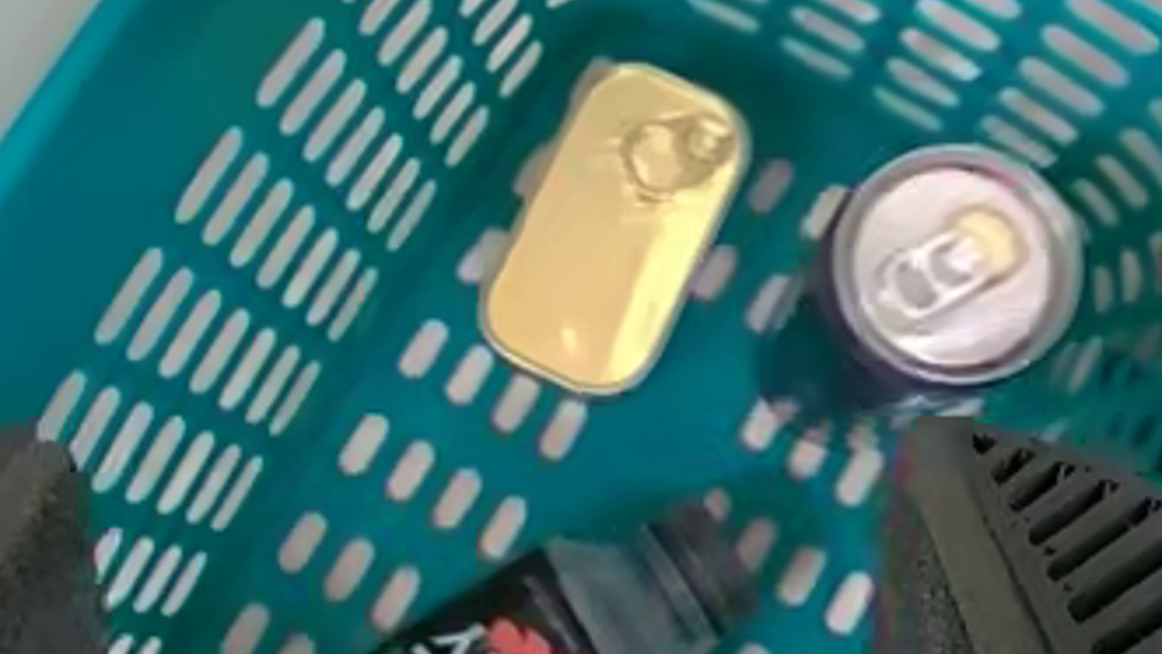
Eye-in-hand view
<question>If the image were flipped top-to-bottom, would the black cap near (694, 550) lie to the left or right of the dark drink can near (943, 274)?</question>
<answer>Left.</answer>
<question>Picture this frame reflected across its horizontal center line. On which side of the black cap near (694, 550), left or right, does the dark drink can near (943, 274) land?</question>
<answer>Right.</answer>
